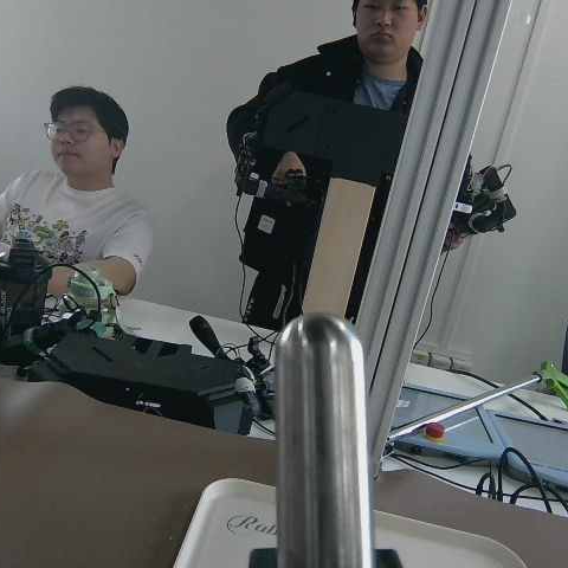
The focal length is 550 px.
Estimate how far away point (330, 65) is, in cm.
157.8
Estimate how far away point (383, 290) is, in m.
0.563
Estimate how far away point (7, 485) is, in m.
0.484
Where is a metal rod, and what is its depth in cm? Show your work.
Pixel: (326, 529)
Edges: (277, 441), (367, 441)
Size in pixels = 367 - 277 = 90 px
Physical size: about 1.8 cm
Depth = focal length * physical size / size in pixels = 550 * 1.8 / 90 = 11.0 cm
